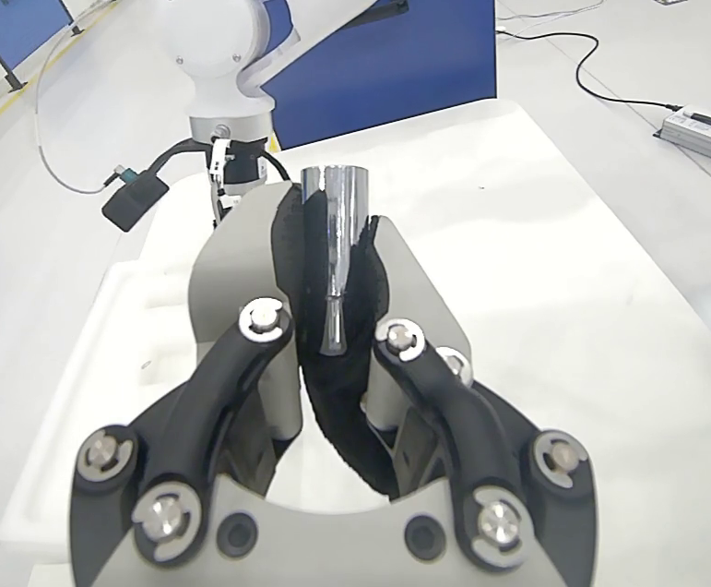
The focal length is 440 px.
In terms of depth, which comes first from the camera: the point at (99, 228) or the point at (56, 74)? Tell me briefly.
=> The point at (99, 228) is in front.
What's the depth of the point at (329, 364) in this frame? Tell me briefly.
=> The point at (329, 364) sits about 0.4 ft away.
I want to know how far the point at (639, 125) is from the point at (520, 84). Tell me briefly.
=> I get 1.8 ft.
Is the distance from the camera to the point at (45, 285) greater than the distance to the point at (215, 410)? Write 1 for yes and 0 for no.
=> 1
